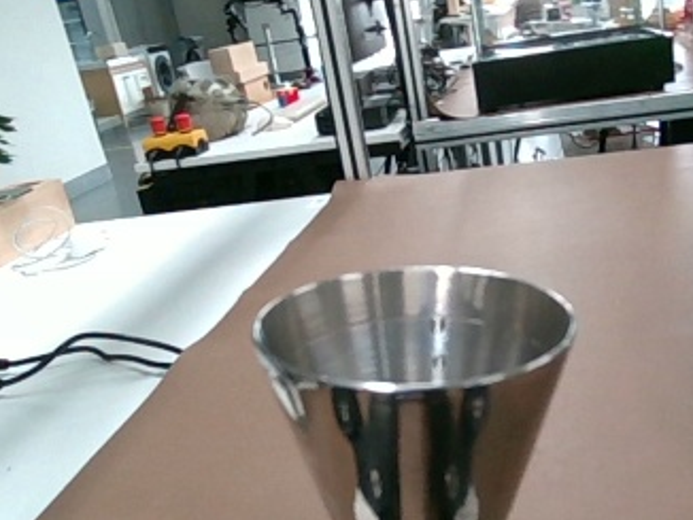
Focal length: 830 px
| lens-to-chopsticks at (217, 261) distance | Not in view |
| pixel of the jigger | (415, 408) |
